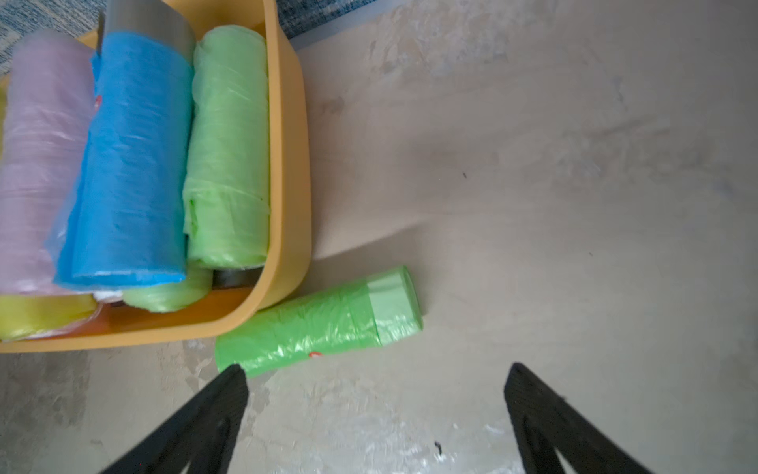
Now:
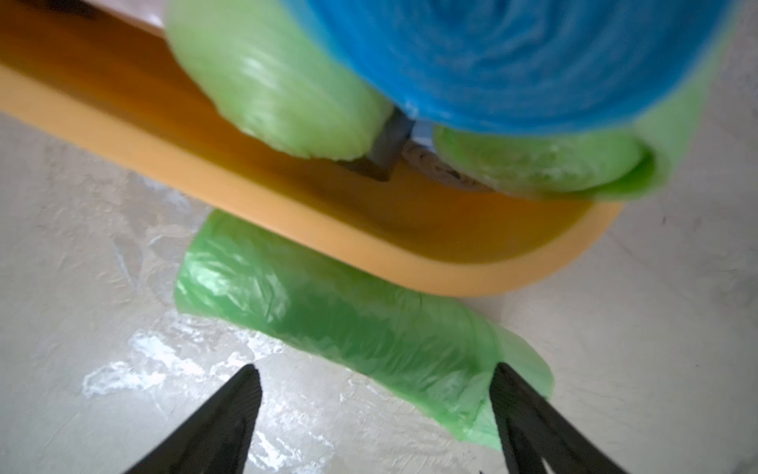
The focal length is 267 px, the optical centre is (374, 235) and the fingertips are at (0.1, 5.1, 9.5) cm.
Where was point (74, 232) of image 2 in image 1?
[173, 385]
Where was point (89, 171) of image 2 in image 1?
[171, 354]
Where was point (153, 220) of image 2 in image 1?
[196, 362]
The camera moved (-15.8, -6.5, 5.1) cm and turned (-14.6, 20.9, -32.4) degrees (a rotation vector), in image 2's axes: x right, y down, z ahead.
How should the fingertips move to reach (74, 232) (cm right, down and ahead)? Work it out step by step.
Same point in image 1: (173, 385)
Lens distortion: small
Corrected for the turn = (173, 385) rotated by (14.6, -20.9, 32.4) degrees = (-87, 144)
Disparity in x = -87 - 74 = -161 px
Pixels from centre = -87 - 374 = -461 px
Depth = (focal length × move right - pixels from centre × move ahead) / disparity = (267 × (-15.8) - (-461) × 5.1) / (-161) = (-4218.6 - (-2351.1)) / (-161) = -1867.5 / (-161) = 11.6 cm
Right of the camera = (x - centre x) × depth / focal length = (74 - 374) × 11.6 / 267 = -13.0 cm
Down from the camera = (y - centre y) × depth / focal length = (232 - 235) × 11.6 / 267 = -0.1 cm
From the fingertips = (right, down, depth) - fingertips = (-13.0, -0.1, 11.6) - (0.1, 5.1, 9.5) = (-13.1, -5.2, 2.1) cm
Between the fingers? no
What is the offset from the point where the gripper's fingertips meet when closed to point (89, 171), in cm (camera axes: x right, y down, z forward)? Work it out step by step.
Same point in image 1: (171, 354)
Lens distortion: small
Corrected for the turn = (171, 354) rotated by (14.6, -20.9, 32.4) degrees = (-76, 102)
Disparity in x = -76 - 89 = -165 px
Pixels from centre = -76 - 374 = -450 px
Depth = (focal length × move right - pixels from centre × move ahead) / disparity = (267 × (-15.8) - (-450) × 5.1) / (-165) = (-4218.6 - (-2295)) / (-165) = -1923.6 / (-165) = 11.7 cm
Right of the camera ≈ -12.6 cm
Down from the camera ≈ -2.6 cm
From the fingertips = (right, down, depth) - fingertips = (-12.6, -2.6, 11.7) - (0.1, 5.1, 9.5) = (-12.7, -7.7, 2.2) cm
Between the fingers? no
